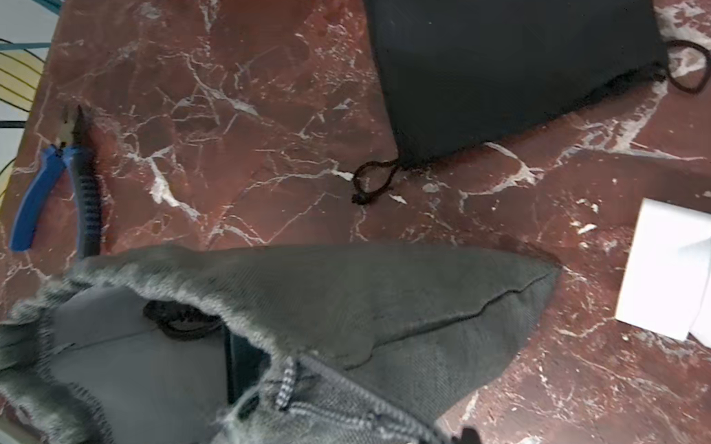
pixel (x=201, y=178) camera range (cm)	46.5
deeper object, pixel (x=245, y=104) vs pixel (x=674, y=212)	pixel (x=245, y=104)
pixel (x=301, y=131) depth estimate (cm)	41.5
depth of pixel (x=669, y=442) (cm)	26.1
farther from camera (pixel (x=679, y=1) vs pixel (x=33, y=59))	pixel (x=33, y=59)
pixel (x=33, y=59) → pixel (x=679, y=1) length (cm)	72.0
